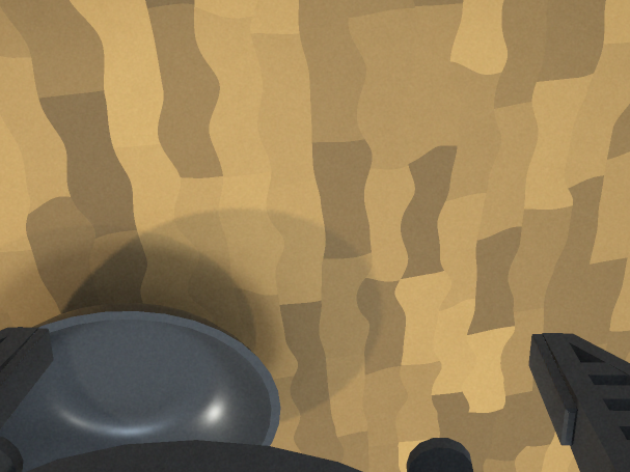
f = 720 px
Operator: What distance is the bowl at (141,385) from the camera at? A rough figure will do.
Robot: About 0.25 m
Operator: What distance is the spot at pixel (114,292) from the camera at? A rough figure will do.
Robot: About 0.23 m
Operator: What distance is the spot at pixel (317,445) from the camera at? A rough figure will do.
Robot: About 0.29 m
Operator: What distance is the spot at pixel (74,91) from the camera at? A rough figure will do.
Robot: About 0.19 m
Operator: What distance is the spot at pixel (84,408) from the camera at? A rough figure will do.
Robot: About 0.25 m
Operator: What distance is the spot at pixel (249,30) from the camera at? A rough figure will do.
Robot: About 0.19 m
